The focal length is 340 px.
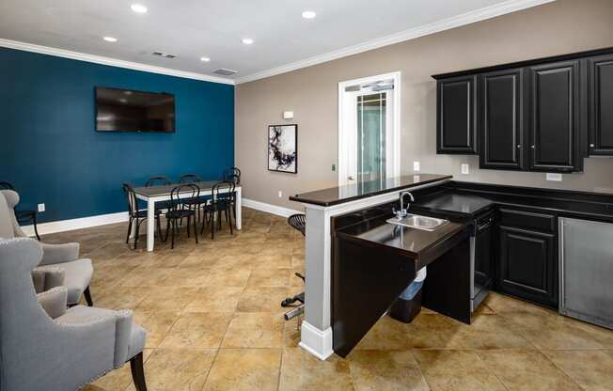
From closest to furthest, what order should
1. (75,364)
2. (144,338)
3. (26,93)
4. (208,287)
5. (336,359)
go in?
(75,364) → (144,338) → (336,359) → (208,287) → (26,93)

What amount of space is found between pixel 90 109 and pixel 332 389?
19.6 feet

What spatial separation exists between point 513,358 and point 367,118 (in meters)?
3.68

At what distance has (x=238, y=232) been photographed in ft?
18.2

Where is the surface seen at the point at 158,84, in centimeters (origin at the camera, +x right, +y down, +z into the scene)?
(-289, -217, 654)

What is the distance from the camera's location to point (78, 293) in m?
2.36

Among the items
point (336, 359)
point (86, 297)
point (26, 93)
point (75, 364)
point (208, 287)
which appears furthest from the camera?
point (26, 93)

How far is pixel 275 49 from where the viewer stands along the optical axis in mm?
5227

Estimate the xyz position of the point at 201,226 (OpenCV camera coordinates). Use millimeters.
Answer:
(-1829, 533, 5855)

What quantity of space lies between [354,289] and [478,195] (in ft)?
6.87

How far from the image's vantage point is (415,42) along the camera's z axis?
436cm

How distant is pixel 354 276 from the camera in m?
2.27

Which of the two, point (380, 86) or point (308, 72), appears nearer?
point (380, 86)

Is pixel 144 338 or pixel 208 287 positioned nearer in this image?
pixel 144 338

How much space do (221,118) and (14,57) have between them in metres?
3.55

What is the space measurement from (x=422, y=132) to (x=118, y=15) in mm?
3922

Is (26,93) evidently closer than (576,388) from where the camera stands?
No

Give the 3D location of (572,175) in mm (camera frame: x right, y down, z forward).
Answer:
(2554, -194, 3227)

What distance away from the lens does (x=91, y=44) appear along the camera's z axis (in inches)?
199

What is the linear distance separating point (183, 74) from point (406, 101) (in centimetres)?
466

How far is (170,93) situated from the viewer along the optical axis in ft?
22.0

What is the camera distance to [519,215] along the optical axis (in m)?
3.04

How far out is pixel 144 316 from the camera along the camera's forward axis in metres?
2.85
